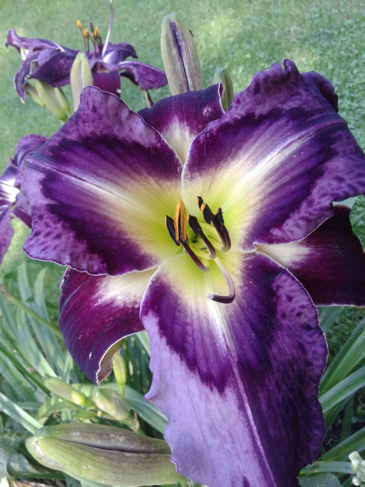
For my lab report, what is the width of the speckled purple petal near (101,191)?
6.5 centimeters
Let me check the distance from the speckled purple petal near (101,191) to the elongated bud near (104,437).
9.5 centimeters
